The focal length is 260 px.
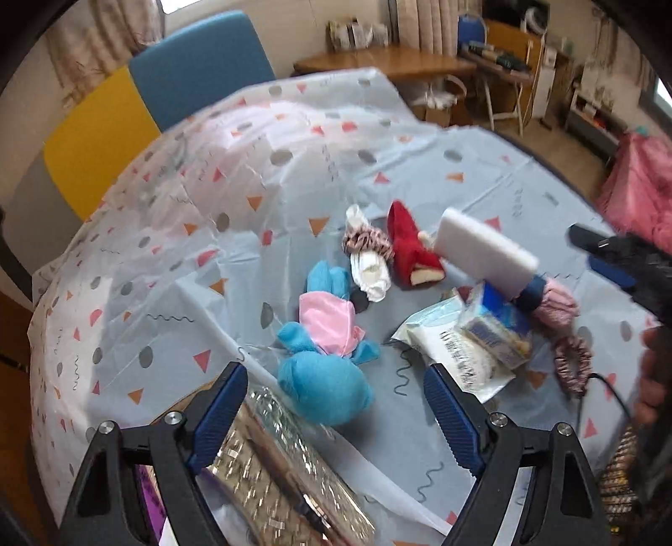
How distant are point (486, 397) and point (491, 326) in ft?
0.22

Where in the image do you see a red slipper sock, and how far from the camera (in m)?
(409, 248), 0.236 m

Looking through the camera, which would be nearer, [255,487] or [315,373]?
[255,487]

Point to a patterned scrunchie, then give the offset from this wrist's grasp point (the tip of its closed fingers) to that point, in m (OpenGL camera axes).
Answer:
(369, 241), offset (0.034, 0.085, -0.114)

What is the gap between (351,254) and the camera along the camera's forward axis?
0.25 m

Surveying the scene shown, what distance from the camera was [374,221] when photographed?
306mm

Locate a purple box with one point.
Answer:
(146, 500)

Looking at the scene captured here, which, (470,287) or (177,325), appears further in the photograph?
(177,325)

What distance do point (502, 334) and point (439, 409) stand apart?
129 millimetres

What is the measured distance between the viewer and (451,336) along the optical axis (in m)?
0.20

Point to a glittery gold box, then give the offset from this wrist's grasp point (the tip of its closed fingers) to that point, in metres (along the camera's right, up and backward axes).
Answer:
[285, 471], offset (-0.028, -0.070, 0.006)

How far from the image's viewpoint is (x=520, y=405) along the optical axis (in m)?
0.19

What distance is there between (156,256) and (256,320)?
0.28 metres

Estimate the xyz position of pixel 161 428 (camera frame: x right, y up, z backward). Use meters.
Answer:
(-0.054, -0.042, -0.059)

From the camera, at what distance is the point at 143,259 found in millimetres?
379

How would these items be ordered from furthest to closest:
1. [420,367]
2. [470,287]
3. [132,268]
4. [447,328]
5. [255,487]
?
[132,268] > [470,287] > [420,367] > [447,328] > [255,487]

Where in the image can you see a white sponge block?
(483, 250)

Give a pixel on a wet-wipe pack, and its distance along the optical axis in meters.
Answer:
[451,349], 0.196 meters

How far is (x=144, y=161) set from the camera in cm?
48.4

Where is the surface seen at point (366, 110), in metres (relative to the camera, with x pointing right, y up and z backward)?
(0.074, 0.412, -0.470)

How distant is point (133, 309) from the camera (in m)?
0.31

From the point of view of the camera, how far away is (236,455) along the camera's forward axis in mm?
123

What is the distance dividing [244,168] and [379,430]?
0.37 m
